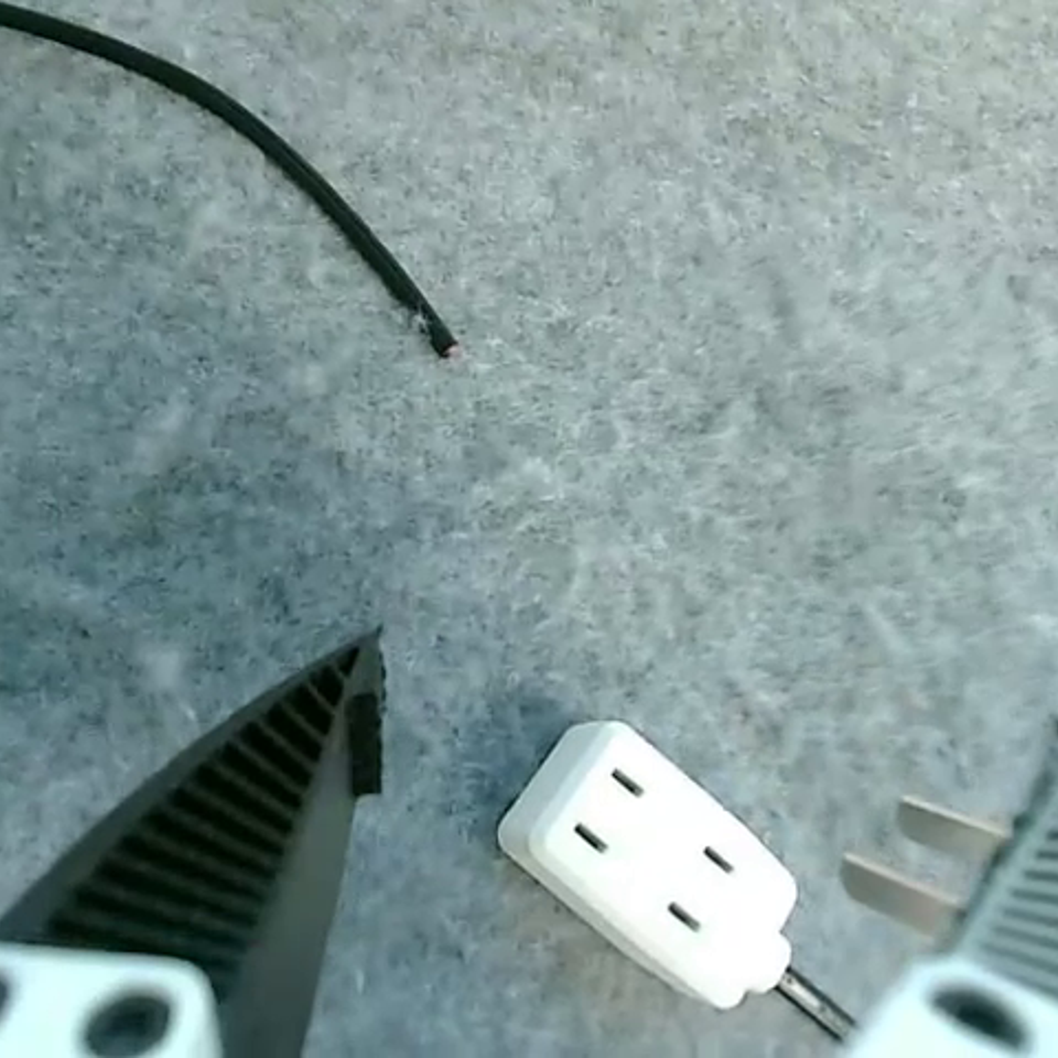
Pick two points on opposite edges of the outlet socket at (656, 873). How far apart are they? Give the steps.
True size ≈ 2.3 cm
Edge pixels: (604, 935), (717, 803)
Size in the image = √((717 - 604)² + (935 - 803)²) = 174 px
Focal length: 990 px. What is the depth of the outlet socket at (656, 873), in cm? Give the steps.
Distance from the camera = focal length · true size / size in the image = 990 · 2.3 / 174 = 13.1 cm
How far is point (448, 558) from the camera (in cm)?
15.9
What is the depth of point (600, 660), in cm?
15.2
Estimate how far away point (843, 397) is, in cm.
16.2
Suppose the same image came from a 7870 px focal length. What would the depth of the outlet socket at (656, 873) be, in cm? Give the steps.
Distance from the camera = focal length · true size / size in the image = 7870 · 2.3 / 174 = 104.0 cm
